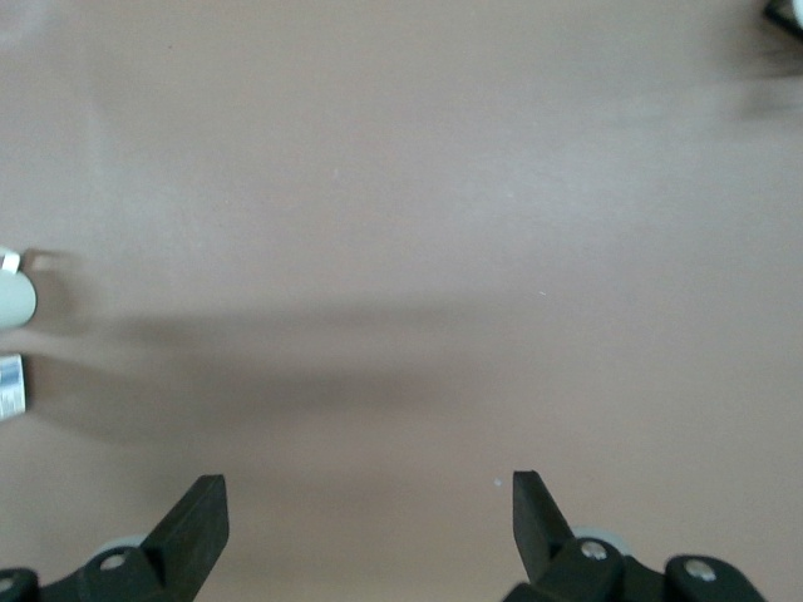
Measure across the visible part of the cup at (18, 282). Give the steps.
True span: about 9.3 cm
Edge pixels: (18, 253), (18, 326)
Span in pixels = 326 - 253 = 73 px
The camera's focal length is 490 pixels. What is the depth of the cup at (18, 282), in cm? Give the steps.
Distance = focal length * true span / span in pixels = 490 * 9.3 / 73 = 62.4 cm
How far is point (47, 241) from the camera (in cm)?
61.5
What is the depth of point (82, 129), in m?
0.589
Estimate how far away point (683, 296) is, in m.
0.513
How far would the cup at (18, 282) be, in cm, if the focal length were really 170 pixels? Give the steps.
Distance = focal length * true span / span in pixels = 170 * 9.3 / 73 = 21.7 cm
